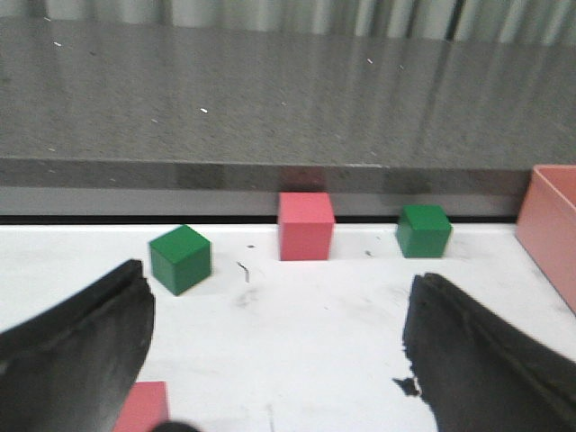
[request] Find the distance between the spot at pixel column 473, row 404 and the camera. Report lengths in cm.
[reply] Approximately 8.5 centimetres.
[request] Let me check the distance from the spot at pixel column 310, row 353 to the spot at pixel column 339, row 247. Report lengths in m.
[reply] Approximately 0.163 metres.
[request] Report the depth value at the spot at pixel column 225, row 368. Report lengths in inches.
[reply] Approximately 16.2 inches.
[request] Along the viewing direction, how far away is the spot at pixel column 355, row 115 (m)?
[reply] Approximately 0.672 metres.
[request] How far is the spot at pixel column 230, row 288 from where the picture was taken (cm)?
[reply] Approximately 49.4 centimetres.
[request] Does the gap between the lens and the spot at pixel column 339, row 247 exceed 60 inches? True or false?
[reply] False.
